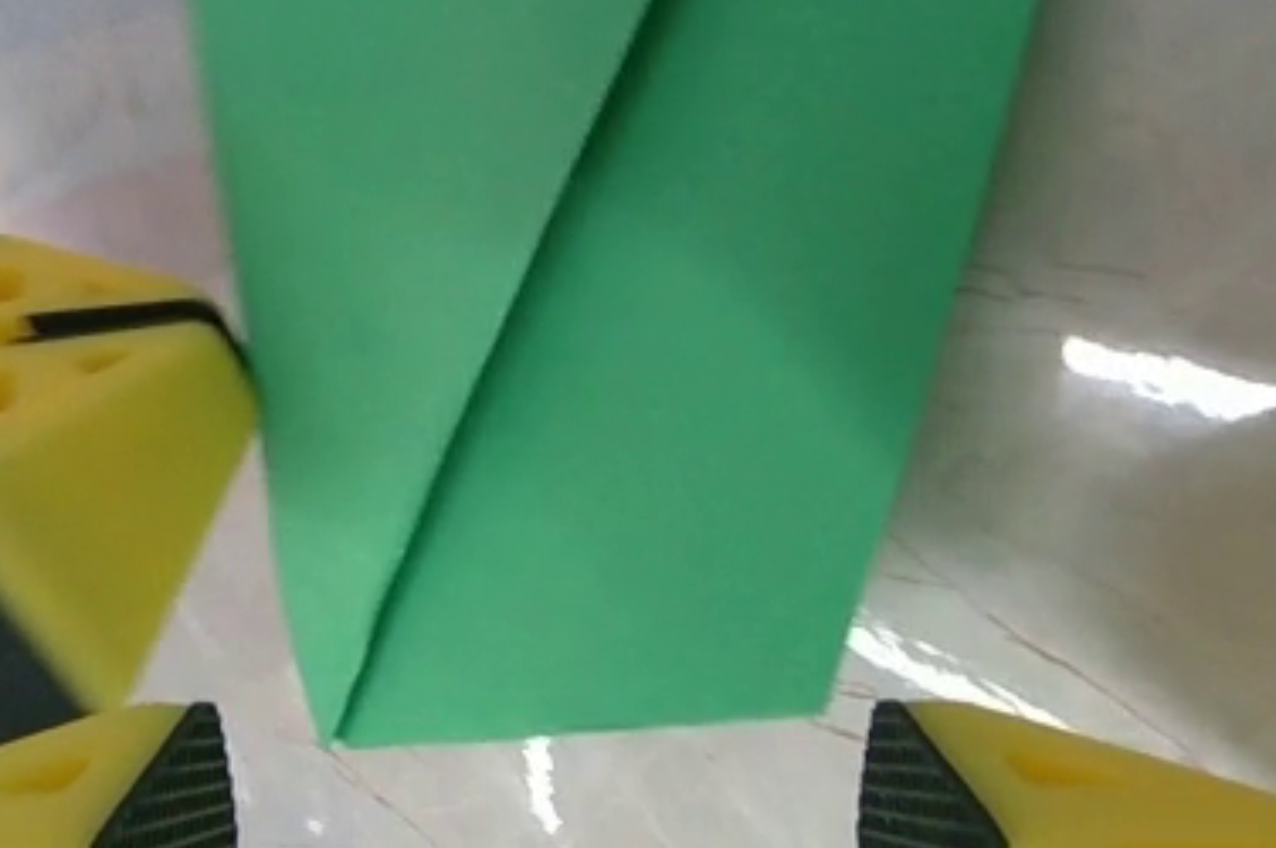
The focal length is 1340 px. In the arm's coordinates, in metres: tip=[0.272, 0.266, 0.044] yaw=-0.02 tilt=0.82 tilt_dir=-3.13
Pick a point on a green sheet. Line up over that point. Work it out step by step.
Green sheet: pixel (595, 293)
Where the gripper would land: (828, 552)
Gap right in the image ~ -0.024 m
Gap up in the image ~ 0.017 m
Image right, in the arm's axes = (cos(yaw), sin(yaw)) = (cos(-0.02), sin(-0.02)) = (1.000, -0.020)
Image up, in the arm's axes = (-sin(yaw), cos(yaw)) = (0.020, 1.000)
Move = gap right * image right + gap up * image up = -0.024 * (1.000, -0.020) + 0.017 * (0.020, 1.000) = (-0.024, 0.017) m
Goal = tip + move = (0.272, 0.266) + (-0.024, 0.017) = (0.248, 0.283) m
Distance to move = sqrt((-0.024)**2 + 0.017**2) = 0.029 m
Lined up before the move (within 0.02 m)? 0.029 >= 0.02, so no
